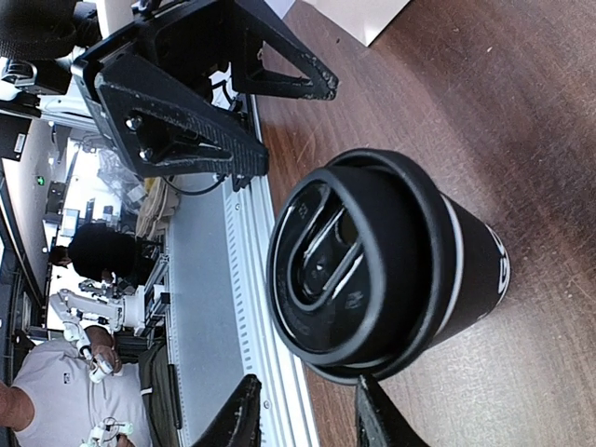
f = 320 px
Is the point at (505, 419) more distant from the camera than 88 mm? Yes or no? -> yes
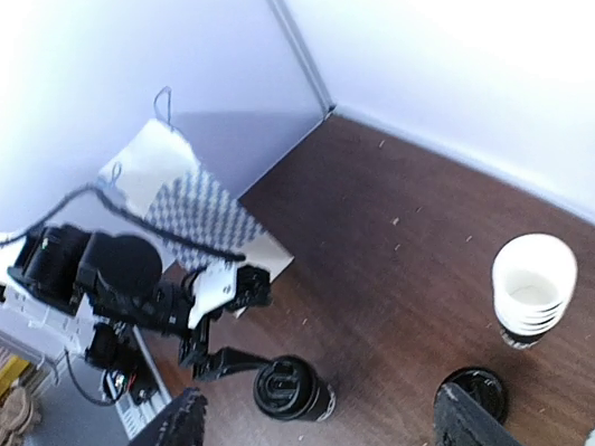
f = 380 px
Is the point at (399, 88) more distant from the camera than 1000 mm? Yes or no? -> no
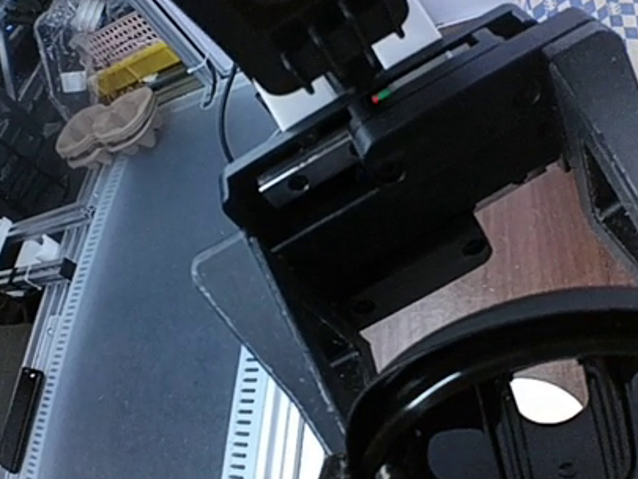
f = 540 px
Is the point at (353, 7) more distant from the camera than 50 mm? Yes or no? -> yes
